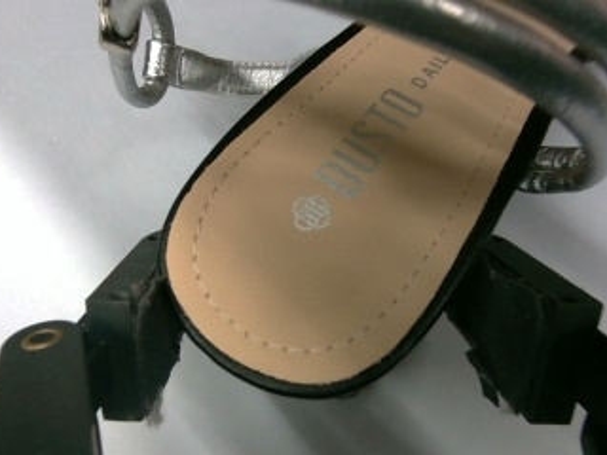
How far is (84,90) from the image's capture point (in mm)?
152

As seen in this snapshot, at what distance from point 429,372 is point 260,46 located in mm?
127

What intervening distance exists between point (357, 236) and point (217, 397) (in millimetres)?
71

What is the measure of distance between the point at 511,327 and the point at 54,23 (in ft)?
0.638

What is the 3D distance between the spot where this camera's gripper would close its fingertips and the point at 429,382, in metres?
0.049

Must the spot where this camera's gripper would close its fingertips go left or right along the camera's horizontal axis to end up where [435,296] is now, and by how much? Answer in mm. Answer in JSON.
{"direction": "right", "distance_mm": 20}

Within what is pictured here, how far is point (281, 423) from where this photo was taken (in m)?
0.114

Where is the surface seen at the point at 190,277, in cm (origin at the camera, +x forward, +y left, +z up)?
(7.2, 2.0, -0.9)

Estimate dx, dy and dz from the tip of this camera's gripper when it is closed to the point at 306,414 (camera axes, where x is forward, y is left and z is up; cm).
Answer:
(0.2, 0.2, -4.6)

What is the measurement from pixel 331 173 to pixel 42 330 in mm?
57

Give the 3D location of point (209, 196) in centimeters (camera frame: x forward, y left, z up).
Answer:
(7.8, 1.8, 0.6)

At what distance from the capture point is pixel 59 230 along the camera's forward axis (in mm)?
134

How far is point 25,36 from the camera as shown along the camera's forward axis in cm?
16.2

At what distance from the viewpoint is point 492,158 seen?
8.3cm

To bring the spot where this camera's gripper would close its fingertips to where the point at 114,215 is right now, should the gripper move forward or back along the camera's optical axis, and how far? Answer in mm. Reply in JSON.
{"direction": "forward", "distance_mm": 22}

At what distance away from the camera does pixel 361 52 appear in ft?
0.301

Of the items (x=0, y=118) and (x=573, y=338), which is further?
(x=0, y=118)

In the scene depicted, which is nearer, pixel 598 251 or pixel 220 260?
pixel 220 260

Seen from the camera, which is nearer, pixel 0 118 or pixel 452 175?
pixel 452 175

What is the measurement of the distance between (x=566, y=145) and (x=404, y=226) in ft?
0.292

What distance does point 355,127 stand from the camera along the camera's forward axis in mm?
84

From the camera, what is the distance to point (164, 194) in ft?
0.449

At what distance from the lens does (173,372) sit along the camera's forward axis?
11.9 cm

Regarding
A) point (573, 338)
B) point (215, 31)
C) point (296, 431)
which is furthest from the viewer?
point (215, 31)

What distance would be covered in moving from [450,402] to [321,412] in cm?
3.5

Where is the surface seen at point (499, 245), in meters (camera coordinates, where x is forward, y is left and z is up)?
(0.087, -0.040, -0.004)

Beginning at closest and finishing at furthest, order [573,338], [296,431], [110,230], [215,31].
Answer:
[573,338] < [296,431] < [110,230] < [215,31]
